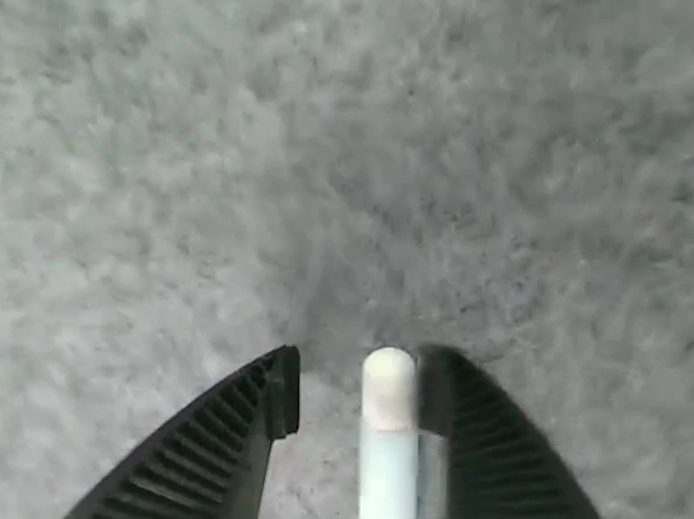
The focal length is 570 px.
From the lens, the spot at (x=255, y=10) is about 12cm away.
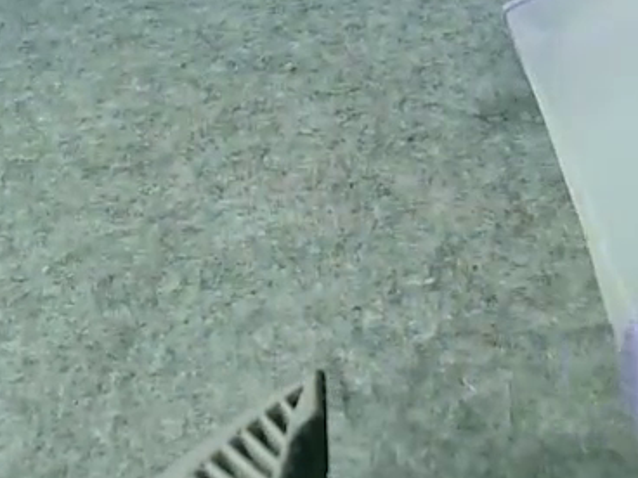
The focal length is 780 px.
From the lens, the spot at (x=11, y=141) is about 31cm away.
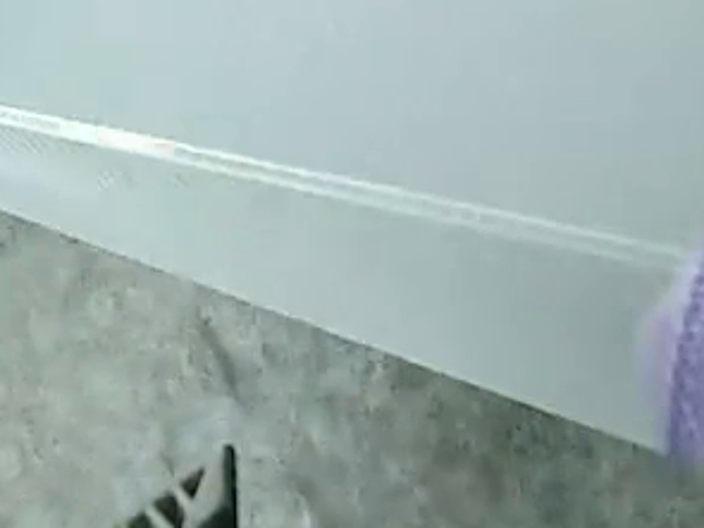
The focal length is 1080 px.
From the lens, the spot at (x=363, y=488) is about 21cm away.
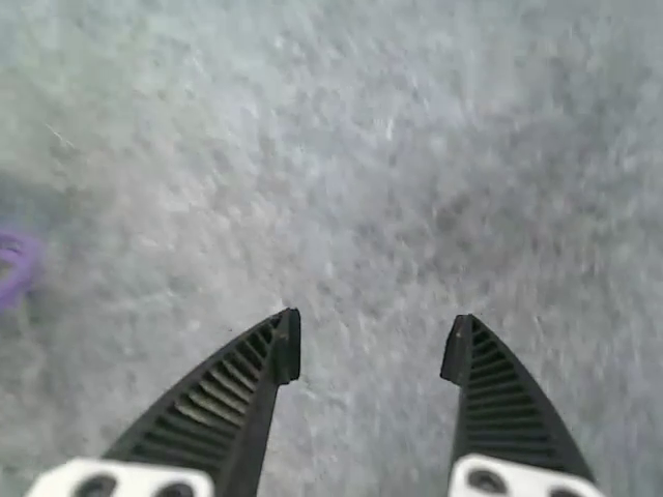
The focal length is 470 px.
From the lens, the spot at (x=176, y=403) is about 9cm away.
